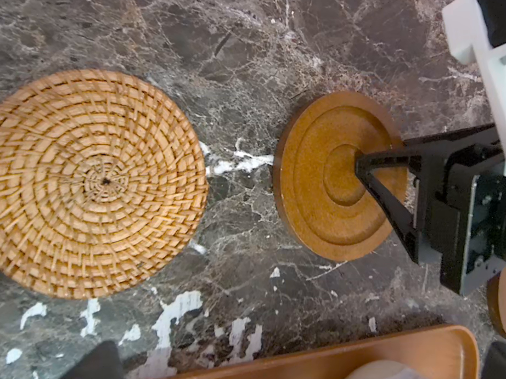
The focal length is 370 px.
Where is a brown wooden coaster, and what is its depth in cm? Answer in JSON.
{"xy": [332, 215], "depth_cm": 25.1}
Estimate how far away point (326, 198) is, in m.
0.248
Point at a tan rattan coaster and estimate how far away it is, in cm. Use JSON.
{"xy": [83, 168], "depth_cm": 18.1}
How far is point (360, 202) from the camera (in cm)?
26.3
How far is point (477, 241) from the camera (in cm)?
18.2
